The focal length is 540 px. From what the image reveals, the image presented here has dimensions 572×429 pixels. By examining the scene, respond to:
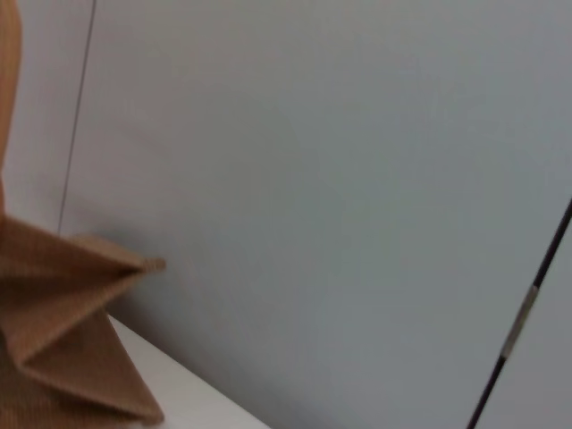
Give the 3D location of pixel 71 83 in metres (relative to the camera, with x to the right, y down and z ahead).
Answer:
(-0.199, -0.120, 0.494)

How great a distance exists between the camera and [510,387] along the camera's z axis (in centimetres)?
30.6

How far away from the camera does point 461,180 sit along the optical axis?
0.305m

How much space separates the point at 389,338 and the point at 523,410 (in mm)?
84

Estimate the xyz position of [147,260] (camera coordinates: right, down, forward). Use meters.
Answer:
(-0.123, 0.038, 0.462)

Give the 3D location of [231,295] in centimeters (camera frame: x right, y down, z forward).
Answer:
(-4.6, 6.1, 41.6)

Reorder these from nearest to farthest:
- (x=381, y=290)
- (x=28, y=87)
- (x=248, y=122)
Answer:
1. (x=381, y=290)
2. (x=248, y=122)
3. (x=28, y=87)

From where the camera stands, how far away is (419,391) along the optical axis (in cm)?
33.7

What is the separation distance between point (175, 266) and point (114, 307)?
9.3 centimetres

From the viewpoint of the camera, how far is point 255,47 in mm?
375

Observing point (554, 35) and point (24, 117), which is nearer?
point (554, 35)

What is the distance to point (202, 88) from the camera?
407mm

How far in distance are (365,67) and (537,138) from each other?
107 mm

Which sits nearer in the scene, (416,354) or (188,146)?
(416,354)

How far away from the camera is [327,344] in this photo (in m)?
0.371

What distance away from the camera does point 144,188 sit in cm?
45.8

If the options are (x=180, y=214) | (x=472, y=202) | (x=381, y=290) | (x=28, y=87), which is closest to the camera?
(x=472, y=202)

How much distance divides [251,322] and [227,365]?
0.046 metres

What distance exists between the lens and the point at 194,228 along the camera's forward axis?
430mm

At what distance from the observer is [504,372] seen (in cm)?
30.7

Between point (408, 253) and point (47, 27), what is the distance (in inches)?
15.60

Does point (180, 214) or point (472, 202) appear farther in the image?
point (180, 214)

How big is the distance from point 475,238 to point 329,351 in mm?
129
